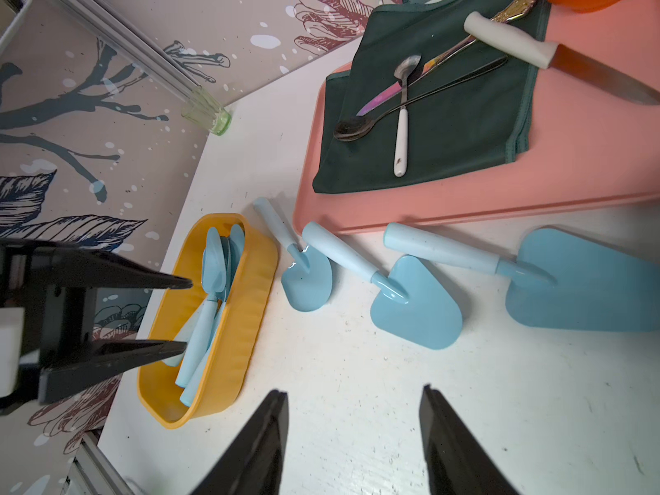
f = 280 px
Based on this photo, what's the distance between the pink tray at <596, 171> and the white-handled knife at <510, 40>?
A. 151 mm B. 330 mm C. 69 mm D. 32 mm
A. 151 mm
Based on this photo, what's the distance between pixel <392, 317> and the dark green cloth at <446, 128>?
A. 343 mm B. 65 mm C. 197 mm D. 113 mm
C. 197 mm
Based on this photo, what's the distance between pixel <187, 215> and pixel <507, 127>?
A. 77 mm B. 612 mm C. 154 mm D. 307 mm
B. 612 mm
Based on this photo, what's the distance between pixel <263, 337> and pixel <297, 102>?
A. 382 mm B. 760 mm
A. 382 mm
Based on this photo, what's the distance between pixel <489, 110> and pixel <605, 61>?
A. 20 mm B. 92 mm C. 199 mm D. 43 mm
B. 92 mm
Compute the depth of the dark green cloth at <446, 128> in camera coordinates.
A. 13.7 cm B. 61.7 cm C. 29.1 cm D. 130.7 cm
C. 29.1 cm
